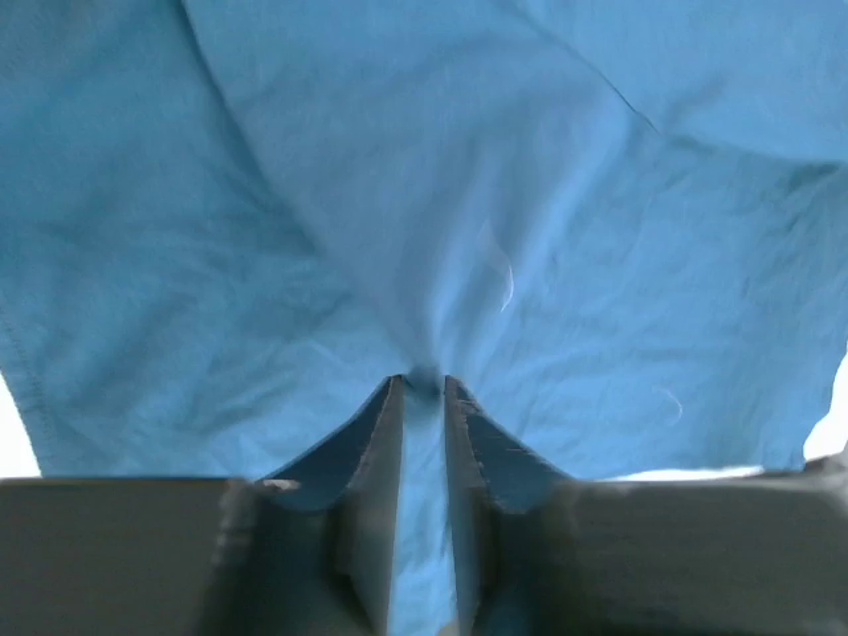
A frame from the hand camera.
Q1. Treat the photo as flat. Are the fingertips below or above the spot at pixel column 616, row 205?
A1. Below.

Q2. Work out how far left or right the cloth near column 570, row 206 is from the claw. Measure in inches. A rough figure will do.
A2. 3 inches right.

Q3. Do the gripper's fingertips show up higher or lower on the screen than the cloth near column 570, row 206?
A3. Lower.

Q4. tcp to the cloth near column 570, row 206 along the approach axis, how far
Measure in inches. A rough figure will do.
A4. 6 inches.

